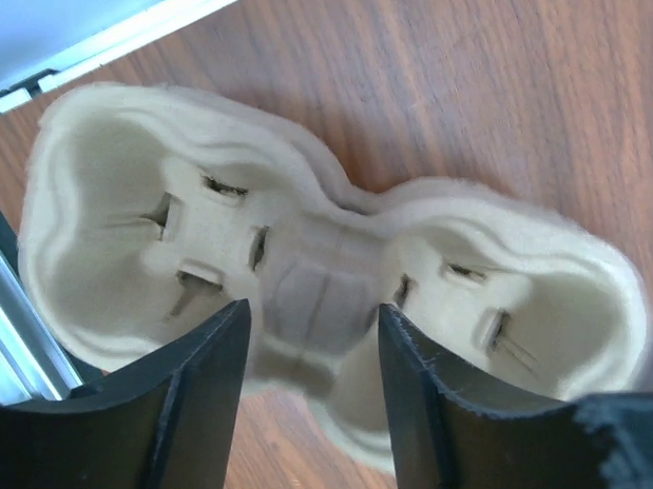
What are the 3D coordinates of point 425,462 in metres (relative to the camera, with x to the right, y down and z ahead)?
(0.020, 0.045, 0.083)

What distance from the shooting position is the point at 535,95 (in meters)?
0.20

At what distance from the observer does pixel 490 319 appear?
0.525 ft

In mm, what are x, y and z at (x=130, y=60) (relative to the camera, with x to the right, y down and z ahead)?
(-98, -92, 206)

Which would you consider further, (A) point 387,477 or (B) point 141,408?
(A) point 387,477

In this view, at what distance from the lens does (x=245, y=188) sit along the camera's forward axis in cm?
15.1

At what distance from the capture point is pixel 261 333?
141 millimetres

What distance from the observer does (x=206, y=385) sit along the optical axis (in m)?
0.10

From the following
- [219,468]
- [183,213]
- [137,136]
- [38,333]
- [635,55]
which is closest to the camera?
[219,468]

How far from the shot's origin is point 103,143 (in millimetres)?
142

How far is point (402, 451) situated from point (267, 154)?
0.10 m

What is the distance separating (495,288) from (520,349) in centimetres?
2.5

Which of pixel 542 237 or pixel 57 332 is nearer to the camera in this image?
pixel 542 237

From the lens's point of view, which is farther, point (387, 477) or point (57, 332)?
point (387, 477)

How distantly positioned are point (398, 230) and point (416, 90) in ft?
0.32

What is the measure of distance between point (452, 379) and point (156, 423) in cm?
5.7

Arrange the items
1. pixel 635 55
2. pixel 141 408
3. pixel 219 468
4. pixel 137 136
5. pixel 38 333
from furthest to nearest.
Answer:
pixel 38 333 > pixel 635 55 > pixel 137 136 > pixel 219 468 > pixel 141 408

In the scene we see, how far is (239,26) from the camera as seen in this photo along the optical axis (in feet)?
0.65

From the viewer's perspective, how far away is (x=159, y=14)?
22.5 centimetres

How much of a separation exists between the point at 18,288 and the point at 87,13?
0.549 feet

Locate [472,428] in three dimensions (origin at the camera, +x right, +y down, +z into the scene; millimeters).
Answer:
(21, 26, 57)

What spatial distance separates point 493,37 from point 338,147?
0.293ft

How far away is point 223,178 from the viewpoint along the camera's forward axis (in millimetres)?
148
